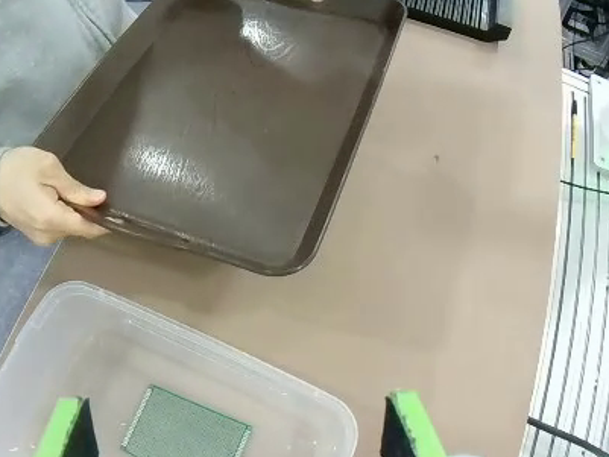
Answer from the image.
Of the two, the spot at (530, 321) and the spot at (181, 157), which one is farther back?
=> the spot at (530, 321)
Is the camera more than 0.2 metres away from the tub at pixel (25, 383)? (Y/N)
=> Y
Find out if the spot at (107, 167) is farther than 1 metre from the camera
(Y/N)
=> N
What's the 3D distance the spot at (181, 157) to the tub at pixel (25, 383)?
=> 0.277 metres
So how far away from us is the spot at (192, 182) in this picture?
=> 0.518 metres
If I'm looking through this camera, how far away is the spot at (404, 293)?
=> 0.629 metres
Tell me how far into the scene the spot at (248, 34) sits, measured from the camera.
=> 0.625 metres
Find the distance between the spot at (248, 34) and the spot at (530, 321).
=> 0.484 metres
